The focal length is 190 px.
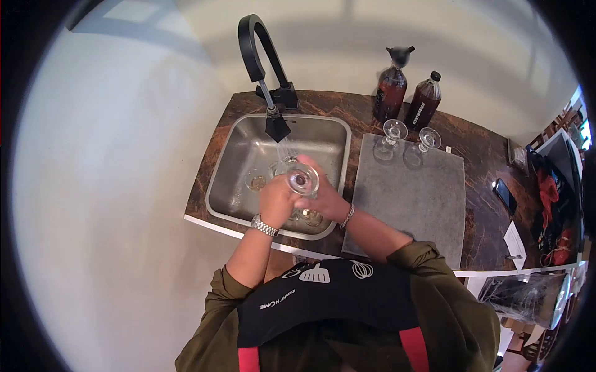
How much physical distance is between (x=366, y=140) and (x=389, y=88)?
0.191m

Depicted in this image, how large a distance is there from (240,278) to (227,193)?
0.470 meters

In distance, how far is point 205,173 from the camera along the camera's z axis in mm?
657

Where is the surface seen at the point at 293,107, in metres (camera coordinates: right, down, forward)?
(-0.047, -0.327, 0.672)

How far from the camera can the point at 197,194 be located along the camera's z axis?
2.115 feet

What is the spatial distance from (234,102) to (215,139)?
0.198m

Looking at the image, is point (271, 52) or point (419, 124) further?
point (419, 124)

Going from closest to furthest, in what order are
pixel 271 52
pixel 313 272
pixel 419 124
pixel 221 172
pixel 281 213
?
1. pixel 313 272
2. pixel 281 213
3. pixel 271 52
4. pixel 419 124
5. pixel 221 172

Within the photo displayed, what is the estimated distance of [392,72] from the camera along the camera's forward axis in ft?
1.352

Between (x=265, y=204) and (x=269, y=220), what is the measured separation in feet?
0.110

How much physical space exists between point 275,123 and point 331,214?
254mm

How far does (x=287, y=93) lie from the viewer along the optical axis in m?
0.655

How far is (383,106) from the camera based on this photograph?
1.763ft

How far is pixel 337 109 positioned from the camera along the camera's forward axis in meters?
0.649

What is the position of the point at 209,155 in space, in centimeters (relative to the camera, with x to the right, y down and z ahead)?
(-38.3, -15.1, 68.2)

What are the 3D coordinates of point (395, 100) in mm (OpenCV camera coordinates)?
(282, -294, 500)

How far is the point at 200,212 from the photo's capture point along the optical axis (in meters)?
0.617

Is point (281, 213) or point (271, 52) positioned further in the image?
point (271, 52)

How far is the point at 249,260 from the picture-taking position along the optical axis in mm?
336

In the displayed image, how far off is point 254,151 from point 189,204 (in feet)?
1.218

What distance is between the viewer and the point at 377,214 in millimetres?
515

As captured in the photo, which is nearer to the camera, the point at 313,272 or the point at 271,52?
the point at 313,272

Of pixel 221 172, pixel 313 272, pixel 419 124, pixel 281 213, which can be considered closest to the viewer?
pixel 313 272
